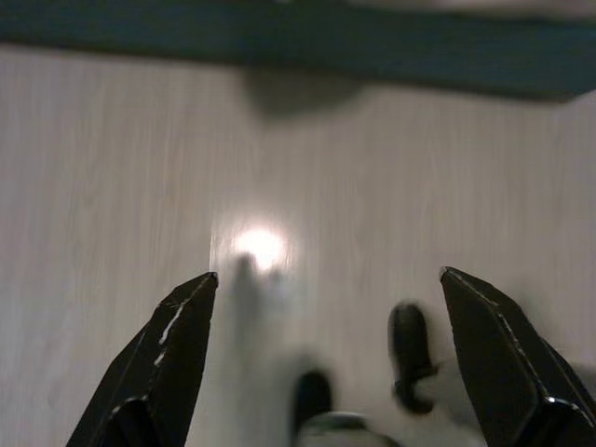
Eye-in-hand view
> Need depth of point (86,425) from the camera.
approx. 0.066m
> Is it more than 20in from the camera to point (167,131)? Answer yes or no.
yes
